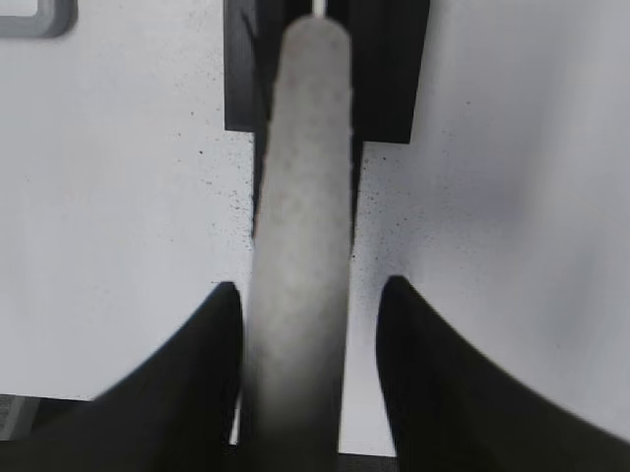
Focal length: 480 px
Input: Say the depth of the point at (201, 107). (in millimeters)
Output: 207 mm
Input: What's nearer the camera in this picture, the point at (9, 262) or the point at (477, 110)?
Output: the point at (477, 110)
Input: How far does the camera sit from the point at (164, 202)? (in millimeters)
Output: 225 mm
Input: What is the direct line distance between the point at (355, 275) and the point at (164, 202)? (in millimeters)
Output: 98 mm
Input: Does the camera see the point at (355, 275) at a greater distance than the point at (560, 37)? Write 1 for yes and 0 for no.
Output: 1
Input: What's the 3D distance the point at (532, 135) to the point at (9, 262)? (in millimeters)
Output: 252 mm
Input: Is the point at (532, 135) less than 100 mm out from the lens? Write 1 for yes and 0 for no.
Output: 0
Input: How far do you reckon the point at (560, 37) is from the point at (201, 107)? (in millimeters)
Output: 148 mm
